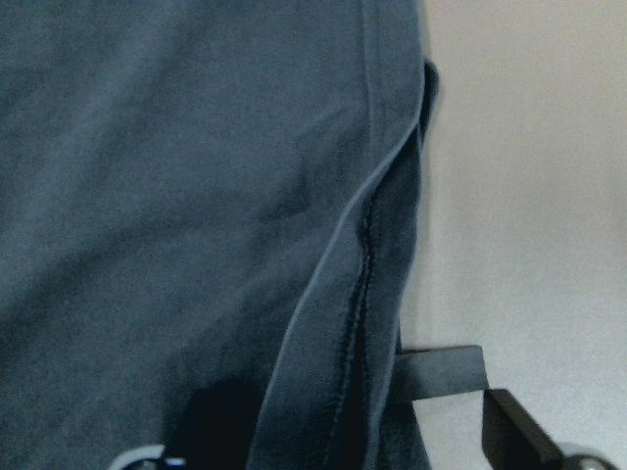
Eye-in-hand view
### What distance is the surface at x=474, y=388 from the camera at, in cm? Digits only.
15.7

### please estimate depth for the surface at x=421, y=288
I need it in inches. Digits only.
6.6

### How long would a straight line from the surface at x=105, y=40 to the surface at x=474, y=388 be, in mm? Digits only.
191

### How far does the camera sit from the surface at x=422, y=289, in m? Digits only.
0.168

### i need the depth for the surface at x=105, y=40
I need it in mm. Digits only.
179

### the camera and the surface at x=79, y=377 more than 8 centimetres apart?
yes

